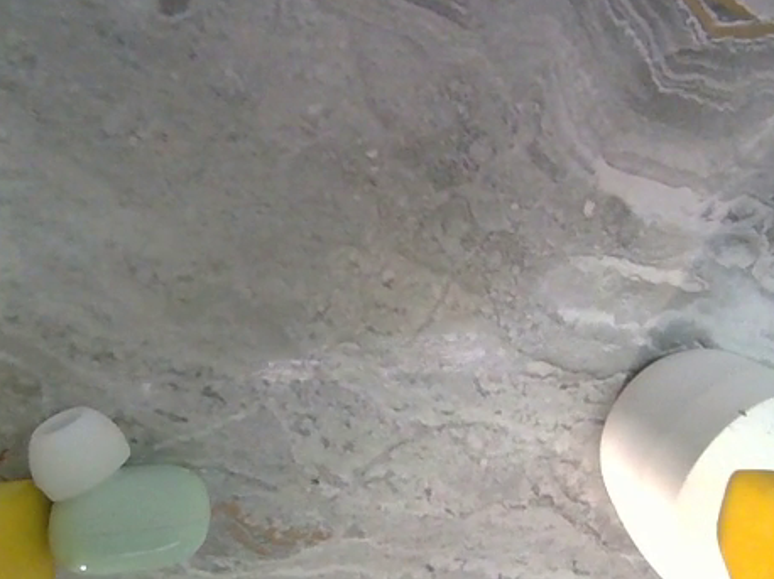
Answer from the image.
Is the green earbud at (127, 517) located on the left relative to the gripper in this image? Yes.
